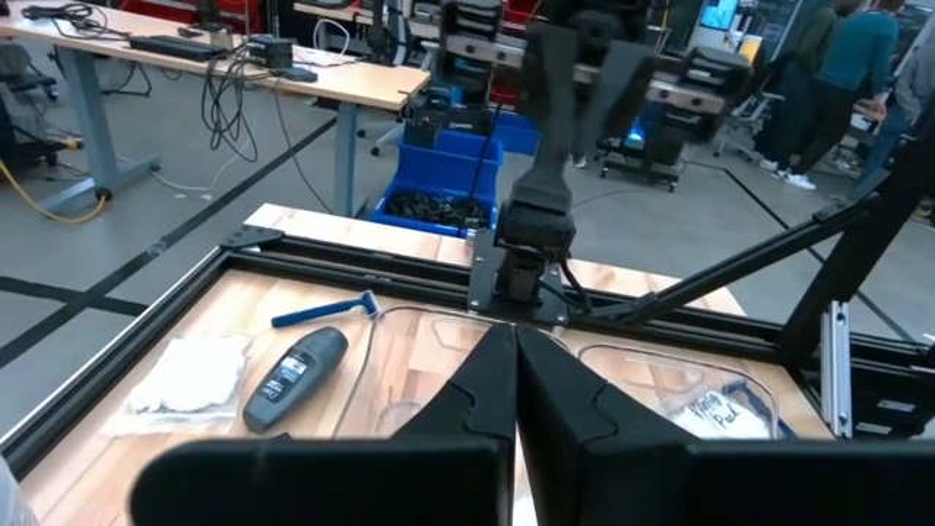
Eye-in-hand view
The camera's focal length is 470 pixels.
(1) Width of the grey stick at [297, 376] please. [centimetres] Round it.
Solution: I'd say 4 cm.
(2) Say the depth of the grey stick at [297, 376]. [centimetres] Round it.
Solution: It's 42 cm away.
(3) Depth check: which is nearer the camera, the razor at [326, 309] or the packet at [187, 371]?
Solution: The packet is the nearer one.
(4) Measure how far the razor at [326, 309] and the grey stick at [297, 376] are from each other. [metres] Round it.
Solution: Estimated: 0.13 m.
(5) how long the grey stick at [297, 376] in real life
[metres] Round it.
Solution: 0.12 m end to end.
